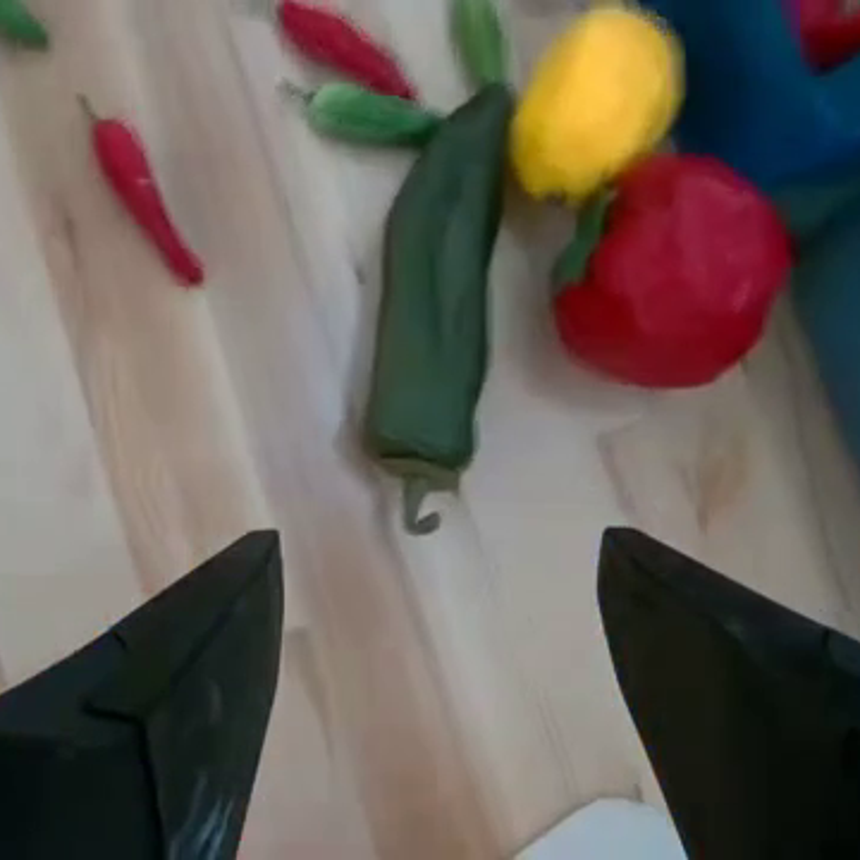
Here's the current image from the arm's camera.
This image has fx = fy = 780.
Prompt: To keep a napkin apart from the yellow-orange pepper near [603, 99], which side of the photo, left or right, should it be placed on?
Response: Left.

Prompt: If the items were listed from top to bottom as they appear in the image, would the yellow-orange pepper near [603, 99] come before the red tomato near [665, 309]?
Response: Yes.

Prompt: Which side of the red tomato near [665, 309] would you tap to send it away from the middle of the picture, left or right?
Response: Left.

Prompt: If the gripper moved sideways into the red tomato near [665, 309], which side of the gripper, right or left, would trail behind the contact, as the camera sees it?
Response: Left.

